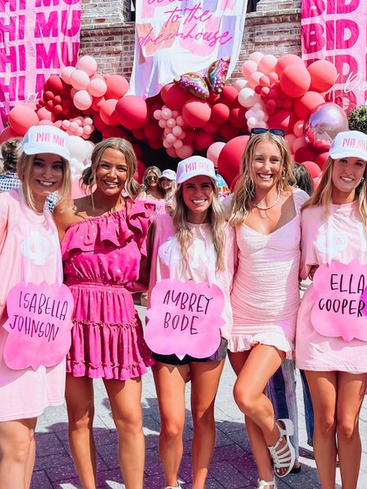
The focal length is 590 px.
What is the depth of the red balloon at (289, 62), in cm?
743.8
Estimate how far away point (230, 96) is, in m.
7.797
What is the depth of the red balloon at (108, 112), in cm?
831.2
